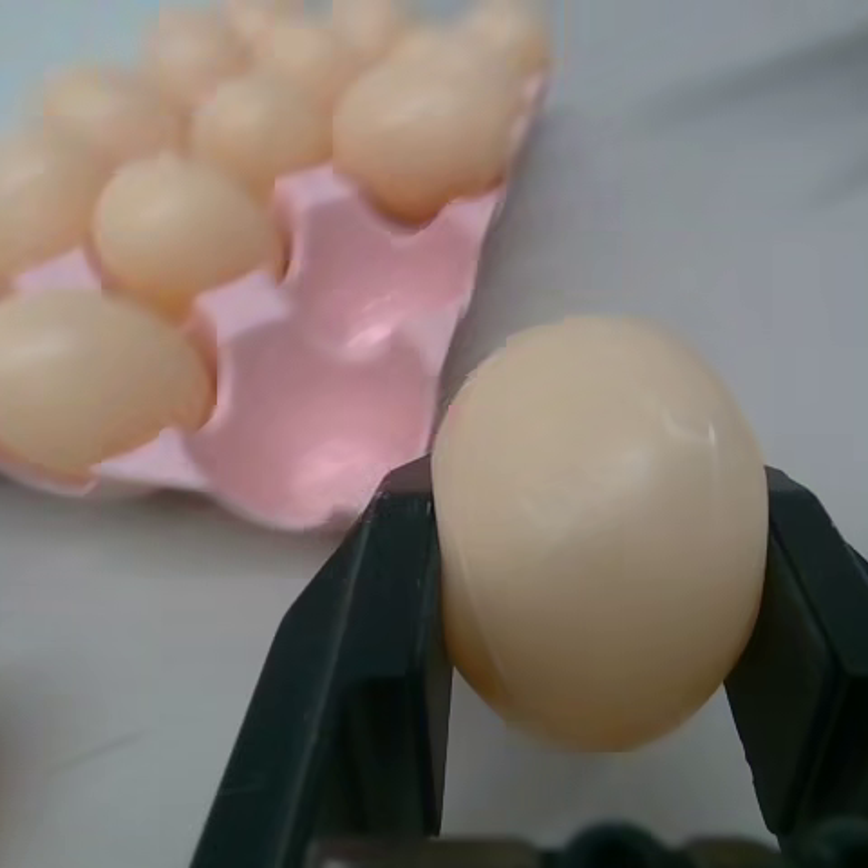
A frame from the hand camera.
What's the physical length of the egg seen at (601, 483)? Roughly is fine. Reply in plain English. My estimate is 2 inches.
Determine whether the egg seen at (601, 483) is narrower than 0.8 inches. nope
